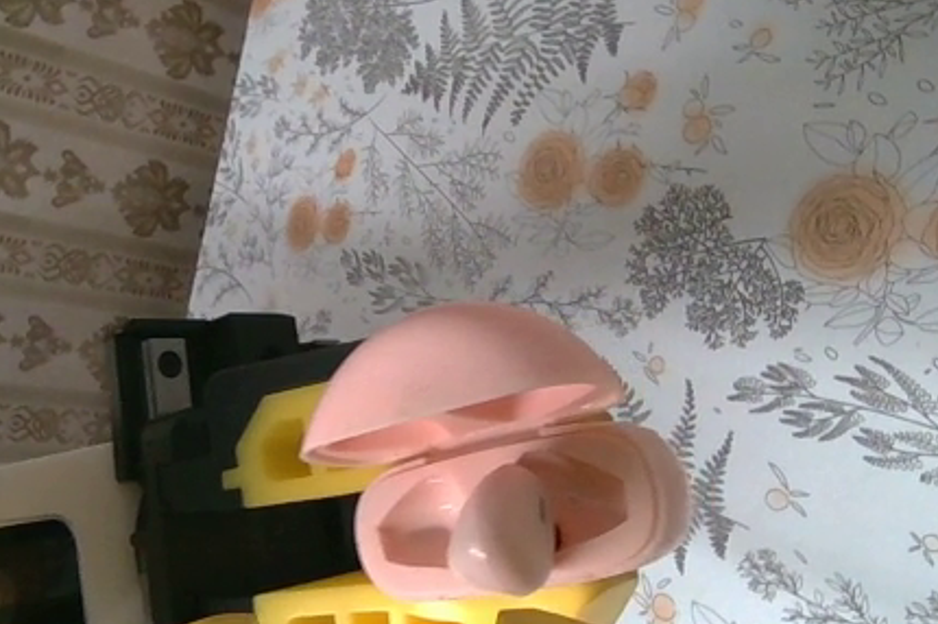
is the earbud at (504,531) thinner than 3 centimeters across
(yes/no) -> Yes
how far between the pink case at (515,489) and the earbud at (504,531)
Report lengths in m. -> 0.006
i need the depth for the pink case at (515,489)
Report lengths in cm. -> 11.0
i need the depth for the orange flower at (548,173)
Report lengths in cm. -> 42.6
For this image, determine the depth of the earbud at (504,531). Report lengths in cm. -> 10.7
